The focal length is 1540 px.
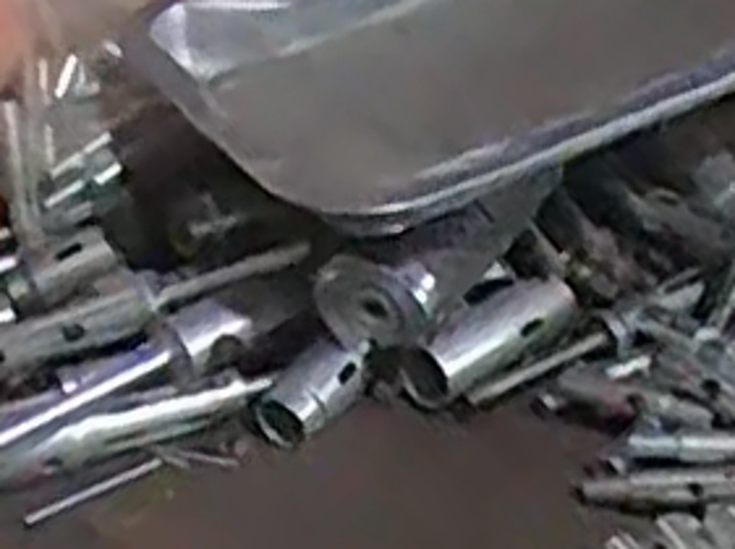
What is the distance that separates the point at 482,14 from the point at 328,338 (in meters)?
0.168

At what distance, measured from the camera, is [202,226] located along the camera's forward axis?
559 millimetres

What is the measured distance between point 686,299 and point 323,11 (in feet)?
0.587

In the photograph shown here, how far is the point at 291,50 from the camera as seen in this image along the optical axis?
0.601 m

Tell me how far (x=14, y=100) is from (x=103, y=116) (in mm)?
37

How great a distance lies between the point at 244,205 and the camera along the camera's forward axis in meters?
0.553

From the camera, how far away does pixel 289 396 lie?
0.520 meters

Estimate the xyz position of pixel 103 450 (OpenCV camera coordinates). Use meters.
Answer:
(-0.089, 0.059, 0.511)

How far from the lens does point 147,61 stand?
1.870 feet

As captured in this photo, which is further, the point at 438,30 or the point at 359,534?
the point at 438,30

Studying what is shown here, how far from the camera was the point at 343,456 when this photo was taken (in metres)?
0.525

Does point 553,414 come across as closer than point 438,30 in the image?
Yes

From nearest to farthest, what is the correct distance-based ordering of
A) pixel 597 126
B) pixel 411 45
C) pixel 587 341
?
pixel 597 126 → pixel 587 341 → pixel 411 45

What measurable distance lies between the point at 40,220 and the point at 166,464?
121mm

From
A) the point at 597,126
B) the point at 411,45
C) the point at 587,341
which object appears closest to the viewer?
the point at 597,126

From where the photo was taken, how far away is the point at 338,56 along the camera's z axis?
0.604 m

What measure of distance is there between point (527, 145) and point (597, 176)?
4.82 inches

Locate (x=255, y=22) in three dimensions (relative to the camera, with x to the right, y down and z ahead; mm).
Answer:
(-44, -98, 596)

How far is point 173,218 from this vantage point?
57.0 cm

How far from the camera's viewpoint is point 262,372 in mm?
535

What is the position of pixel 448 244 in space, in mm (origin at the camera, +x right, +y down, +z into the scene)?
(27, -10, 516)

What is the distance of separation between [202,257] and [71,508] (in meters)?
0.108
